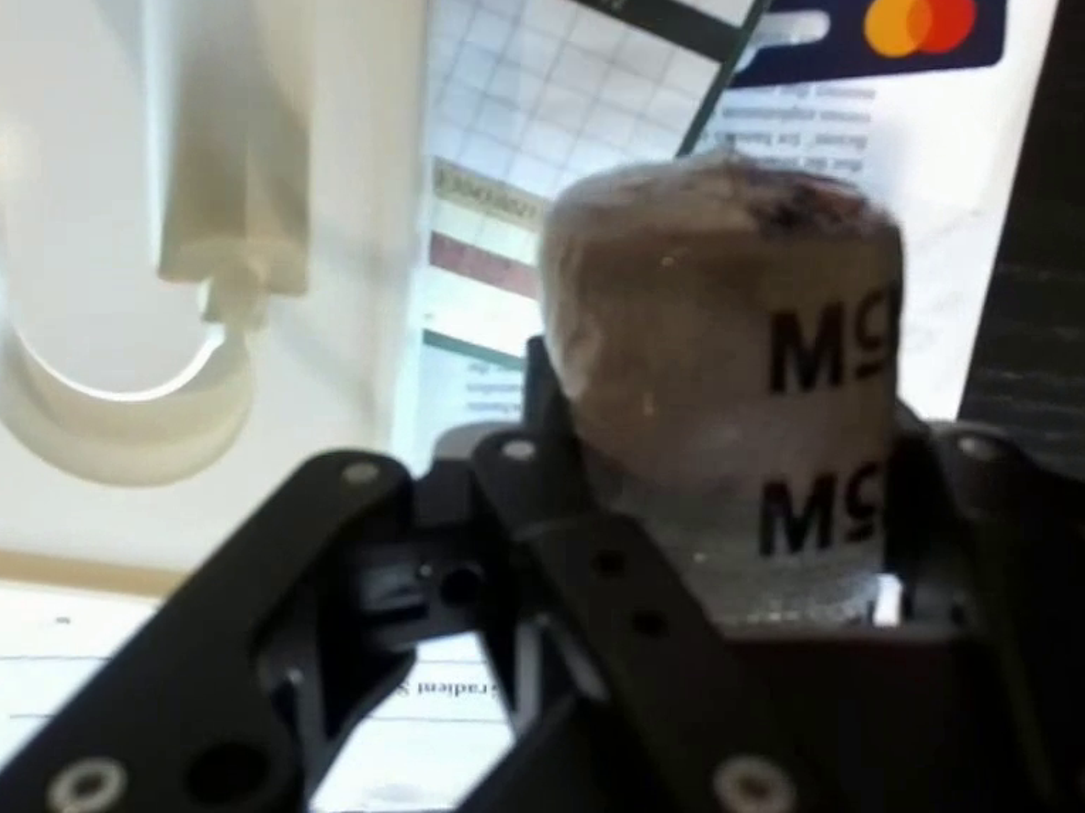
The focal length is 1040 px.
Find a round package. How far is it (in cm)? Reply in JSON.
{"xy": [724, 402], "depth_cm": 13.0}
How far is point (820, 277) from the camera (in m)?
0.128
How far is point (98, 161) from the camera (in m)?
0.170
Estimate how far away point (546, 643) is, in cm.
9.3
